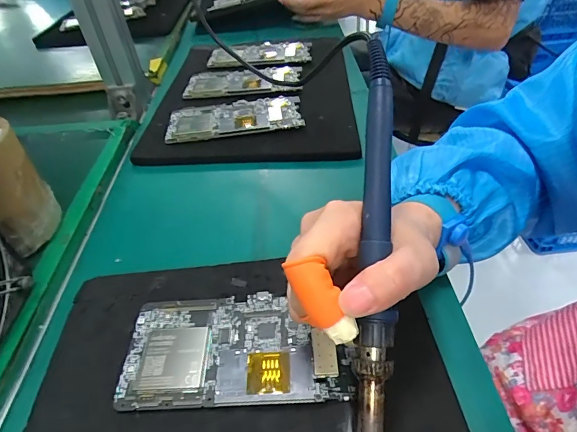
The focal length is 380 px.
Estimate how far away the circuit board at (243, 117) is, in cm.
45.4
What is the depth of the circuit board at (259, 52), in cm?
59.0
